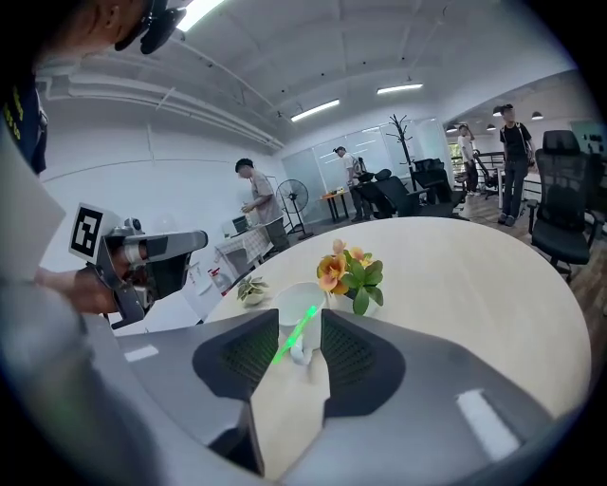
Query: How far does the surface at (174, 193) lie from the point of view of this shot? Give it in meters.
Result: 1.48 m.
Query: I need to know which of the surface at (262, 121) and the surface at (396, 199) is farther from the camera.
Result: The surface at (262, 121).
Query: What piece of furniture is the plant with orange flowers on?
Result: On the light wooden table.
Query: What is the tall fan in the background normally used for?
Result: It is used to blow air around and keep people cool.
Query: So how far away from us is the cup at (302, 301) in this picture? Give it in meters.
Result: 0.29 m.
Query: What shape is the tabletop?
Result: The tabletop is rounded.
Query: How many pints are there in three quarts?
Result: There are six pints in three quarts.
